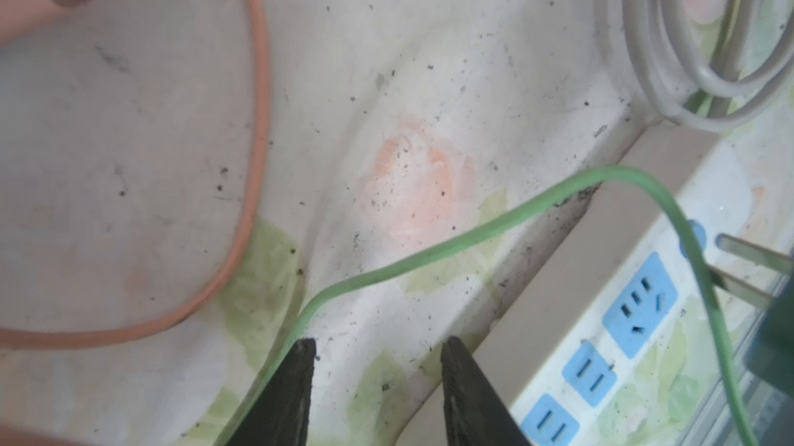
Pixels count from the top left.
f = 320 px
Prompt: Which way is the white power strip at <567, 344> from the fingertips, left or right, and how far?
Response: 7.1 cm right

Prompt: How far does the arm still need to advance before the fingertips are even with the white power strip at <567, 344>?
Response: 1.8 cm

